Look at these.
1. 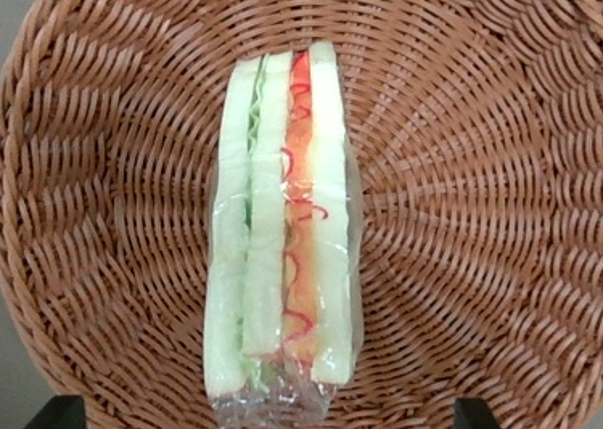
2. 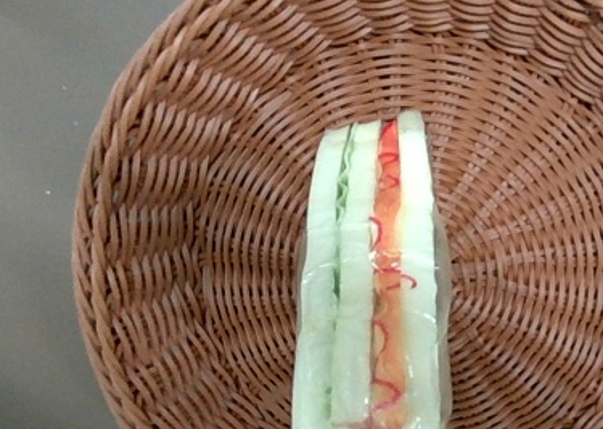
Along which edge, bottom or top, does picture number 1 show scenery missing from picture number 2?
bottom

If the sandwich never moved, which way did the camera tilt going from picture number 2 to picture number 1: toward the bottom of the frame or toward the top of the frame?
toward the bottom of the frame

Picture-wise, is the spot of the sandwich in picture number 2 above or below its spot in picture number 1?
below

